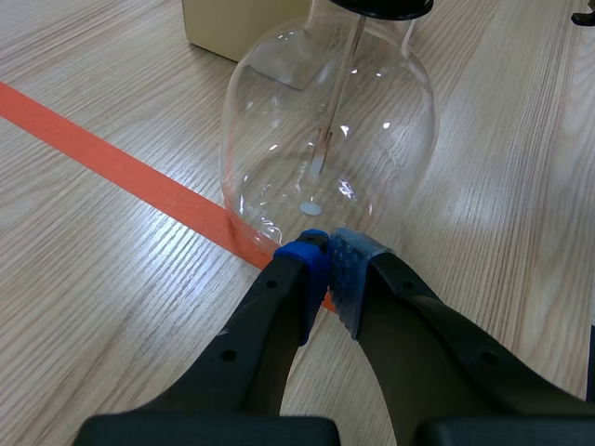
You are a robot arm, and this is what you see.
[INFO] sensor-to-spot at pixel 567,40 distance: 0.35 m
[INFO] which nearer the spot at pixel 469,141 or the spot at pixel 360,371: The spot at pixel 360,371
[INFO] distance from camera to the spot at pixel 314,350: 0.16 m
[INFO] the spot at pixel 567,40 to the spot at pixel 469,141 straight line: 0.22 m
